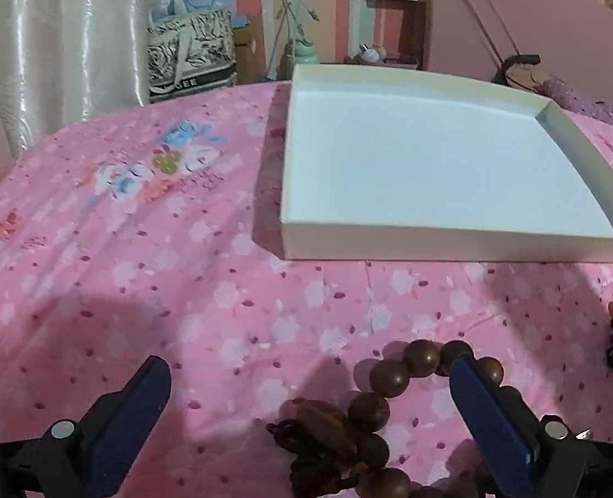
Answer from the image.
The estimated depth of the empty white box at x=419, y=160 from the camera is 275 millimeters.
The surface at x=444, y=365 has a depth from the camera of 155 millimeters.
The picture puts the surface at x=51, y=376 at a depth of 146 millimeters.
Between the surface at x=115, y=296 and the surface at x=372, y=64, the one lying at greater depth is the surface at x=372, y=64.
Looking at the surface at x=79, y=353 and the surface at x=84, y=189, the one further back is the surface at x=84, y=189.
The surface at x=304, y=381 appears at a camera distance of 161 millimeters.
